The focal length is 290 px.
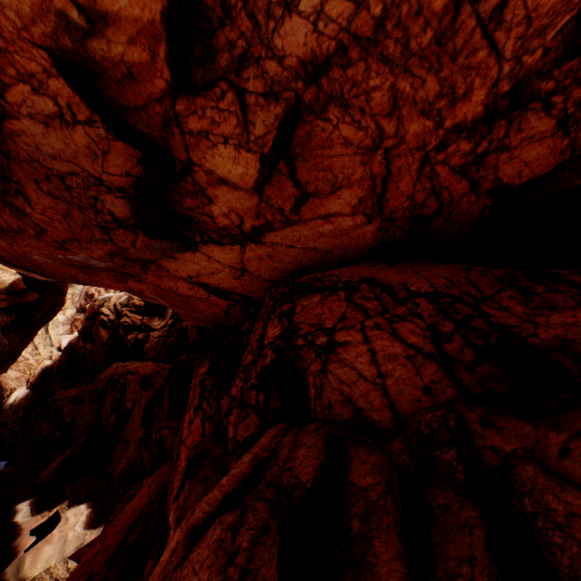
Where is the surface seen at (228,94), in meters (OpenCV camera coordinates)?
(-1.14, -3.58, 5.31)

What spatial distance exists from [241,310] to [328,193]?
6951 mm

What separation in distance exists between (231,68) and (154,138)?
84.8 inches

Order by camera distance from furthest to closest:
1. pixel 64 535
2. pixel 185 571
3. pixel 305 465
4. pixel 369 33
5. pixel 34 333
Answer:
pixel 34 333
pixel 64 535
pixel 369 33
pixel 305 465
pixel 185 571

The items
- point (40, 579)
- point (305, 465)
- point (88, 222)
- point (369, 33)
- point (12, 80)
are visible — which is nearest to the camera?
point (305, 465)

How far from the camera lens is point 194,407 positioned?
24.3 ft

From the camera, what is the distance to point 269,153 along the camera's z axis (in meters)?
5.96

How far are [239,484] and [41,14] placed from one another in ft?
23.5

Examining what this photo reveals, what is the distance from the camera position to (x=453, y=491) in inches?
132

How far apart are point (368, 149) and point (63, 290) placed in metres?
32.2

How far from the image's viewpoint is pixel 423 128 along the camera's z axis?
5387 millimetres

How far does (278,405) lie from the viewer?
5453 mm

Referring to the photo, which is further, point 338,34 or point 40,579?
point 40,579

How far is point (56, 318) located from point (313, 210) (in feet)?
177

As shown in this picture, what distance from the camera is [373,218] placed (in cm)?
695

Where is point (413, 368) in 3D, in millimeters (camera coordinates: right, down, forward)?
(1925, 1215, 4547)

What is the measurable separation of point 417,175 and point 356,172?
4.17 feet

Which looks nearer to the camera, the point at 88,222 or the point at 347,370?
the point at 347,370

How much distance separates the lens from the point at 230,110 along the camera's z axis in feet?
17.8

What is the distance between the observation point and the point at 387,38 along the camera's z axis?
4480 millimetres

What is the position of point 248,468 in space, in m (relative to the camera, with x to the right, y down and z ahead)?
(-0.54, 2.28, 3.71)

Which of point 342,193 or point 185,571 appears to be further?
point 342,193

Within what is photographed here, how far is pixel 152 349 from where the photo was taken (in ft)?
109
